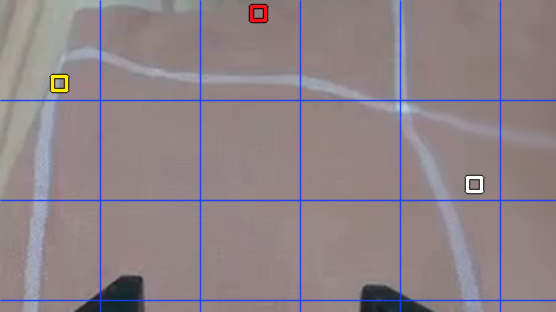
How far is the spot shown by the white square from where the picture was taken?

~345 mm.

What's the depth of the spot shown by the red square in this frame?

~359 mm.

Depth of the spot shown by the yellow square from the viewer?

~308 mm.

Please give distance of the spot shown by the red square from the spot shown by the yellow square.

~115 mm.

